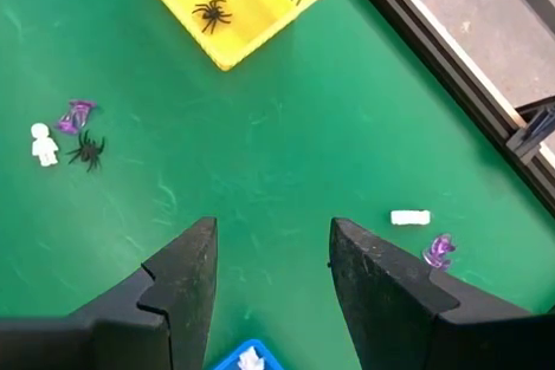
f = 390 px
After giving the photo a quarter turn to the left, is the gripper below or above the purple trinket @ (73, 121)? Above.
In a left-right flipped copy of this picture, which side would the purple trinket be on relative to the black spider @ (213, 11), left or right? Right.
